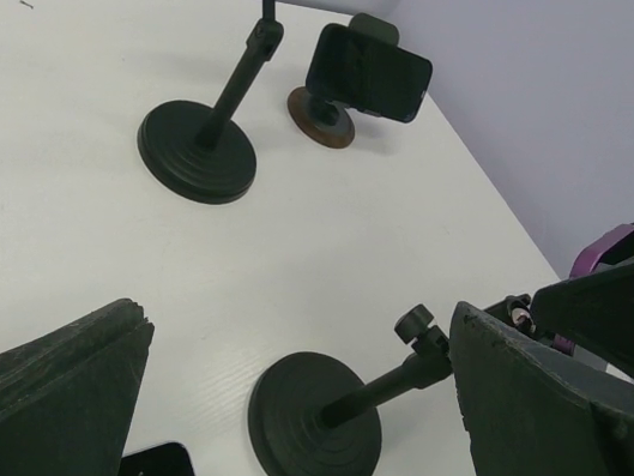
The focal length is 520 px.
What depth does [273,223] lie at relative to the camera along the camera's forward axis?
496mm

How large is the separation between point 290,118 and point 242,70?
0.641ft

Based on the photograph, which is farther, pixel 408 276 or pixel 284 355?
pixel 408 276

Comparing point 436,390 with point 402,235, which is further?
point 402,235

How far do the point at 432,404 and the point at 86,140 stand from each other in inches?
15.03

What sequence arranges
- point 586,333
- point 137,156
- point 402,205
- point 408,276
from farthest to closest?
point 402,205, point 408,276, point 137,156, point 586,333

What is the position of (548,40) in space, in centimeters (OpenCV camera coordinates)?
(33.1, -28.3, 74.9)

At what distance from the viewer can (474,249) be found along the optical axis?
0.663 metres

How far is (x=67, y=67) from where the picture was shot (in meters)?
0.463

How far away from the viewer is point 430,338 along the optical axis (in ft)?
0.976

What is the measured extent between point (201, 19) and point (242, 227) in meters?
0.294

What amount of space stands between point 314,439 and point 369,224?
0.262m

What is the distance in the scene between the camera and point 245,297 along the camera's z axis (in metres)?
0.430

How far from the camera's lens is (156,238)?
41.4 cm

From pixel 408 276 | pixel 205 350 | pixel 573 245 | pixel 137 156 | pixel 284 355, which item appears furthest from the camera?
pixel 573 245

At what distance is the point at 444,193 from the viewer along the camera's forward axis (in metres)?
0.699

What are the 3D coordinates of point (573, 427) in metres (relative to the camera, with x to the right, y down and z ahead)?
(0.038, 0.028, 0.075)

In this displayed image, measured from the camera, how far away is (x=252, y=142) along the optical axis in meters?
0.544

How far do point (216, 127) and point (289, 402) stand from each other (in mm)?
242

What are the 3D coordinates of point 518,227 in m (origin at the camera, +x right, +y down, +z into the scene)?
(0.296, -0.015, 0.766)

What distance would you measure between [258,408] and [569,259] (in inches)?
23.09

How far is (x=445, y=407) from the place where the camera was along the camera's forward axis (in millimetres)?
486
